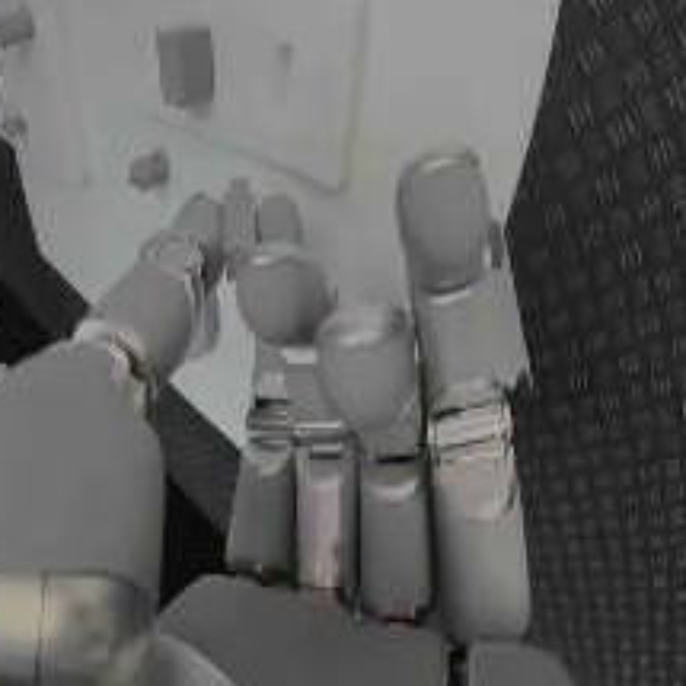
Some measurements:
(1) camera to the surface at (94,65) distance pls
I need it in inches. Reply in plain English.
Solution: About 6.8 inches from the camera.
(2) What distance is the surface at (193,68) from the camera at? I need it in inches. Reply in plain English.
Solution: Around 5.2 inches.
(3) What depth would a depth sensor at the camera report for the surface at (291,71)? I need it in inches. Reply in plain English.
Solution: Maybe 5.0 inches.
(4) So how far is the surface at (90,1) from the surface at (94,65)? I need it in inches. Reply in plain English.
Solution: Around 1.1 inches, point to point.
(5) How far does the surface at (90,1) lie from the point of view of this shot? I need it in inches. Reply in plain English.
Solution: About 6.2 inches.
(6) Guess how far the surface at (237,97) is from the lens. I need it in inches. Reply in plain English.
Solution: The depth is 5.6 inches.
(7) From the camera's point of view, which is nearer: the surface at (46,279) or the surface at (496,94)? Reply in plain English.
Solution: The surface at (496,94) is in front.
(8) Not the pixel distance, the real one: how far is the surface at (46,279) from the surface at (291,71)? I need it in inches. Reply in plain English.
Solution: About 14.7 inches apart.
